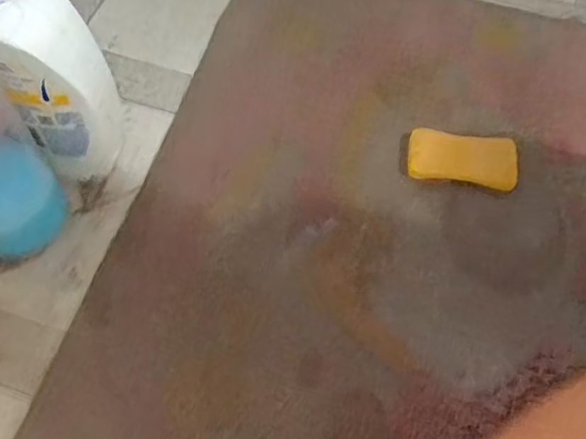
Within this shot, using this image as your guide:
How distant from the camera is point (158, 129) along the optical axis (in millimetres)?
586

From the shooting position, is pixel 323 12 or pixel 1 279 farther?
pixel 323 12

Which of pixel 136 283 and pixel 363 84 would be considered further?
pixel 363 84

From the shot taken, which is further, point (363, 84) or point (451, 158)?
point (363, 84)

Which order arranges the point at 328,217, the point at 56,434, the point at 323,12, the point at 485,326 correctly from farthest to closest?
the point at 323,12
the point at 328,217
the point at 485,326
the point at 56,434

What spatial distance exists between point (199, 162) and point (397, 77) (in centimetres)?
23.9

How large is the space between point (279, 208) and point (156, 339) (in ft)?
0.54

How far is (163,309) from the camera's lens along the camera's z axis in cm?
48.8

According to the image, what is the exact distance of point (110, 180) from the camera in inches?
22.00

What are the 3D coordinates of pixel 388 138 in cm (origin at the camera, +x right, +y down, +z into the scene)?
(10.1, -8.5, 58.8)

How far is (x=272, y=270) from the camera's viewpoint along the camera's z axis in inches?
19.89

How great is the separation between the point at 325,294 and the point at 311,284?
1.5 centimetres

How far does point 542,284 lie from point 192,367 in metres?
0.32

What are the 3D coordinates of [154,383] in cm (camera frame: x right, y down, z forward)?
(-11.1, 13.2, 45.1)

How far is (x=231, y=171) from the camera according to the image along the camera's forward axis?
558mm

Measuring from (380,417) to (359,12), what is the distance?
47.2 centimetres

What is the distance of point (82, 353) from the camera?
455 mm

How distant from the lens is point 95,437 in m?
0.43

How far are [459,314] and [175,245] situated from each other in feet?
0.86

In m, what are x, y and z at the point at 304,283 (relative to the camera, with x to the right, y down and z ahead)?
(0.010, 0.057, 0.500)

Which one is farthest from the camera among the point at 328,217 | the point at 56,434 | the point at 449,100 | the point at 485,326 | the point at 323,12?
the point at 323,12

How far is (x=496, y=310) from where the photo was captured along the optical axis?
493mm

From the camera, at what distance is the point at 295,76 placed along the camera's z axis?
63.1 cm
